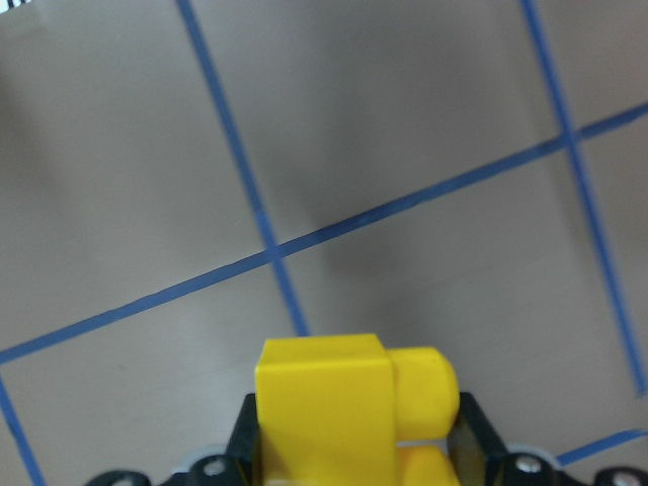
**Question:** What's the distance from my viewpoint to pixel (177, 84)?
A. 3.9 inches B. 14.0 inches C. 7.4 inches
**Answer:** B

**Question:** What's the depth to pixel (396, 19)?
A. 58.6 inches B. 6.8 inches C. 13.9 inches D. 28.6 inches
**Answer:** C

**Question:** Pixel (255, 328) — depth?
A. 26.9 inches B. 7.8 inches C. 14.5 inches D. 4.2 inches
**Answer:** C

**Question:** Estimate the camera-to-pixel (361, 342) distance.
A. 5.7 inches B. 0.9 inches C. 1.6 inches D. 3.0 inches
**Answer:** A

